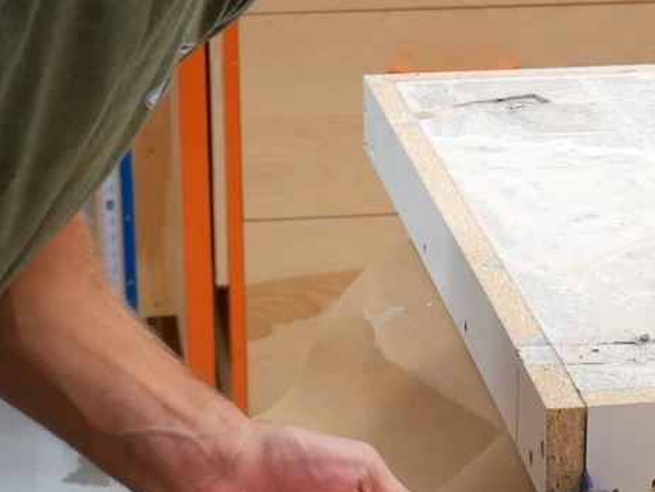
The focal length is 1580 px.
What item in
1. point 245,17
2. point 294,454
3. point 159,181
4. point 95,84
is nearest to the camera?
point 95,84

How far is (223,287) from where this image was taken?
2125mm

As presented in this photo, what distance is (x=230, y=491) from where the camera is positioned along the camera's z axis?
3.05ft

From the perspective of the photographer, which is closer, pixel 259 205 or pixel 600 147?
pixel 600 147

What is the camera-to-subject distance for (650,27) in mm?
2014

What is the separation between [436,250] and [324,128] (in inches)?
40.5

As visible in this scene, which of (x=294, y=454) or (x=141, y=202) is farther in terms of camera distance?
(x=141, y=202)

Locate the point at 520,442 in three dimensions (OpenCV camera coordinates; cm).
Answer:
(10, 10, 82)

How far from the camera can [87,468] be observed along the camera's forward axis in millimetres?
2186

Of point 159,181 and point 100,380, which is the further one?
point 159,181

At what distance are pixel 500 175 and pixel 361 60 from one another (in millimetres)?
962

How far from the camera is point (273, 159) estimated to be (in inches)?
80.1

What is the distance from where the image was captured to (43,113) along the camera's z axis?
737mm

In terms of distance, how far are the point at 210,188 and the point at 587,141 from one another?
982 mm

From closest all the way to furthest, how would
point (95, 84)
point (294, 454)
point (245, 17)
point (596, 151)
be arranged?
1. point (95, 84)
2. point (294, 454)
3. point (596, 151)
4. point (245, 17)

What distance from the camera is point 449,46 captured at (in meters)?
2.00

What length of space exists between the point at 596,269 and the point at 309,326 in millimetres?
1209

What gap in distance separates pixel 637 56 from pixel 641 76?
0.77 meters

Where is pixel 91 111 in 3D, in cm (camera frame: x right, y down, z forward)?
(-11, -6, 76)

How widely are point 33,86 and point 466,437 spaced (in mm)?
404

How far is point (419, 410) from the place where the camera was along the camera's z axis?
104 cm

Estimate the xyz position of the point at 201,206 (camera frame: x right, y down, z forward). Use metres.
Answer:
(-0.16, -0.05, 2.05)

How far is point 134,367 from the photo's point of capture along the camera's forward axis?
3.20 ft
